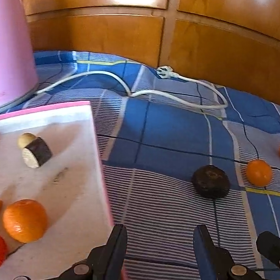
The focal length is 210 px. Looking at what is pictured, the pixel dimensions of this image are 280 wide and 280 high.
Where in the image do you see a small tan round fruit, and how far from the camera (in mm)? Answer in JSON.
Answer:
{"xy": [25, 140], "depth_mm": 231}

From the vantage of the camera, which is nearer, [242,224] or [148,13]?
[242,224]

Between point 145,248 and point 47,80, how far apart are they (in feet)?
1.34

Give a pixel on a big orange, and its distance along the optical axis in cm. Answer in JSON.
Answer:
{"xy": [25, 221], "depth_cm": 13.8}

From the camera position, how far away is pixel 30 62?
0.34 metres

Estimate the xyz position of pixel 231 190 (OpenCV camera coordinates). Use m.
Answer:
(0.110, 0.058, 0.227)

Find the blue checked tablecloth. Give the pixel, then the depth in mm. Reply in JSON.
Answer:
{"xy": [172, 127], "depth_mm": 301}

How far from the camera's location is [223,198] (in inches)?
8.50

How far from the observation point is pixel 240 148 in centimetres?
28.5

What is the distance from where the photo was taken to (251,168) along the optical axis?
0.23m

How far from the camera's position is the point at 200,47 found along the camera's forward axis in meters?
0.44

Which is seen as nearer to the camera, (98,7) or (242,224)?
(242,224)

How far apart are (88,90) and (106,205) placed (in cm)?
24.7

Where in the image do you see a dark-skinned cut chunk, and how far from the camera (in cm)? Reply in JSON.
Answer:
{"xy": [37, 153], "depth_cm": 20.5}

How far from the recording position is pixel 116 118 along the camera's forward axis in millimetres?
314

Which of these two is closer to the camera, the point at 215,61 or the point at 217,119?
the point at 217,119

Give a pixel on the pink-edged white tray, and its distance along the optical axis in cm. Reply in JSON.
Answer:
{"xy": [74, 181], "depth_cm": 21.2}

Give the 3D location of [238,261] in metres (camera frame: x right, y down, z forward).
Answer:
(0.089, 0.109, 0.151)

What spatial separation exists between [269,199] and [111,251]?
0.22m

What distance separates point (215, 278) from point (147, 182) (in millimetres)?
162

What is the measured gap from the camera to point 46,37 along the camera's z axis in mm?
458

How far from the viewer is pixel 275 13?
1.137 ft
